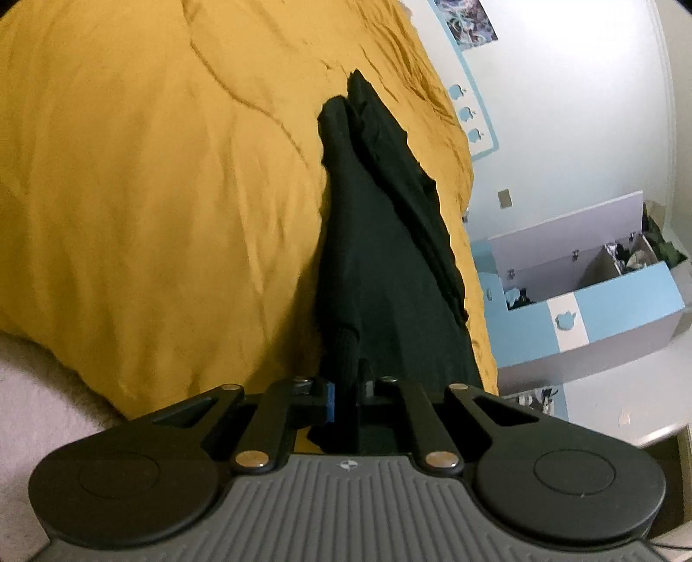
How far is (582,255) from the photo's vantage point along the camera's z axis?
207.5 cm

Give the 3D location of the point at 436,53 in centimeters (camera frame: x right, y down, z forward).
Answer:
(54.2, -147.8, 157.5)

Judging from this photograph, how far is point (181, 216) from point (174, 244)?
0.49 inches

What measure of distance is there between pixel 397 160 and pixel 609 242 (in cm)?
244.5

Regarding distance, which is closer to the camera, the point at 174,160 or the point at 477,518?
the point at 477,518

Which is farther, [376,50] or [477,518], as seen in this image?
[376,50]

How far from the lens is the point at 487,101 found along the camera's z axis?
178.5 cm

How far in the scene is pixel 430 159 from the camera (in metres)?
1.32

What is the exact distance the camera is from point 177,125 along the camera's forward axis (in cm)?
11.6

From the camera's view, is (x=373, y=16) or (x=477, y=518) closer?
(x=477, y=518)

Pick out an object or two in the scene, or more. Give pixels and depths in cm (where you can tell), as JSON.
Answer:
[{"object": "long black garment", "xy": [381, 260]}, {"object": "mustard-yellow duvet", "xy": [152, 195], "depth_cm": 10.3}, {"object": "pale fuzzy blanket", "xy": [35, 389]}]

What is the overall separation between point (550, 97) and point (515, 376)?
1.98 meters

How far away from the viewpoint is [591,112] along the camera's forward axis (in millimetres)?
1599

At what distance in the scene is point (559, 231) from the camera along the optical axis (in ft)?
6.46

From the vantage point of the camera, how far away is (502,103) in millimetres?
1774

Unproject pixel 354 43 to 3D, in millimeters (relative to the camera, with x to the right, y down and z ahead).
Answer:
(14, -744, 771)

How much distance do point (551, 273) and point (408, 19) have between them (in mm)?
2127

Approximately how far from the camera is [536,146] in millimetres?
1940
